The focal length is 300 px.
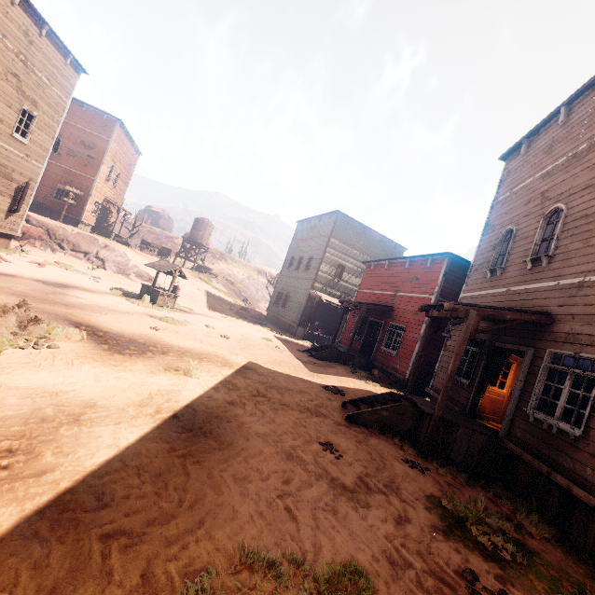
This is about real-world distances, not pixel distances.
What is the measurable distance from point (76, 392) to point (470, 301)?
39.4 ft

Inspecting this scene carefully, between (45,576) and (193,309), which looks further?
(193,309)

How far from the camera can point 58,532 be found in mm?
2448

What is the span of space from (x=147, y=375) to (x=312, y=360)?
9.91 metres

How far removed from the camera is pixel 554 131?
970cm

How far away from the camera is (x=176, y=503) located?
3171mm

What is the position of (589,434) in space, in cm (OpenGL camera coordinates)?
(521, -244, -532)

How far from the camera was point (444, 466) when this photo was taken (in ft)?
22.6

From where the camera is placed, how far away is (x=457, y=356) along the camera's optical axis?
7088 millimetres

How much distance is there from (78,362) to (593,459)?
30.6 feet

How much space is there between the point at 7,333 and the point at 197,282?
27.6 m

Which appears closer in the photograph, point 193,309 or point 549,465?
point 549,465

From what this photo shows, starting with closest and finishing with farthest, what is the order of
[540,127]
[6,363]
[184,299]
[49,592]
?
[49,592] → [6,363] → [540,127] → [184,299]

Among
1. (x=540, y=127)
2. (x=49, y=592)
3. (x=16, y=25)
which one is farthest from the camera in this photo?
(x=16, y=25)

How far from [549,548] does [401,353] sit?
10.2 metres

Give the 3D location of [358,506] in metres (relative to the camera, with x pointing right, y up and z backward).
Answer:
(0.85, -2.90, -4.13)

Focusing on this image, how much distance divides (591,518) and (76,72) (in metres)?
26.7

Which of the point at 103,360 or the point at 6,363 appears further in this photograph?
the point at 103,360

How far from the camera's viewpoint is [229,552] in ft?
9.27

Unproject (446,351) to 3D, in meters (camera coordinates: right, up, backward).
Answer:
(5.88, -2.13, -11.79)

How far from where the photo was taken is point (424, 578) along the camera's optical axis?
3273 millimetres

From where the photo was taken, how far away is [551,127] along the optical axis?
9955 mm

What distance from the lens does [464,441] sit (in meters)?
7.11
